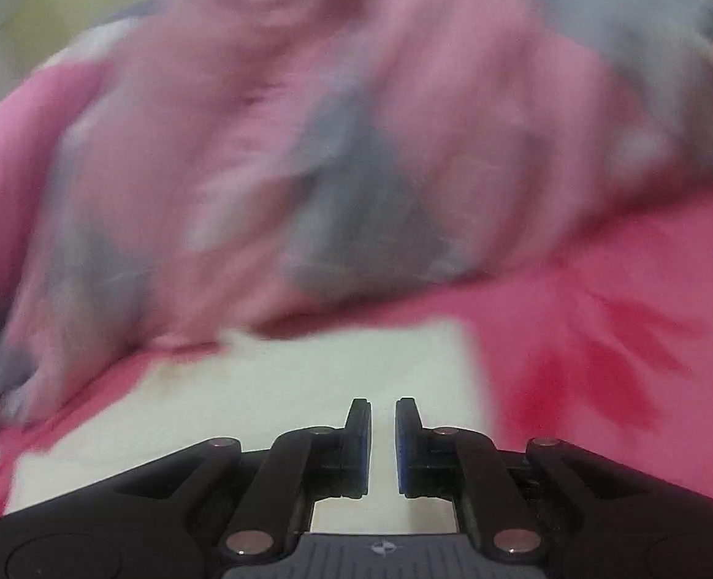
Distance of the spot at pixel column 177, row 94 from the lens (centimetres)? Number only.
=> 40.9
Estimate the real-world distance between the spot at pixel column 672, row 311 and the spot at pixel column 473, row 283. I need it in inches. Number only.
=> 5.4
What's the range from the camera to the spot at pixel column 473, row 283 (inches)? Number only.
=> 12.2
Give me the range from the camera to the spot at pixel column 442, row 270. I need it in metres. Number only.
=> 0.323
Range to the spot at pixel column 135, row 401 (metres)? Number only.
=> 0.356
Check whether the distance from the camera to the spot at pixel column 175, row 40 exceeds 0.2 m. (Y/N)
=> Y
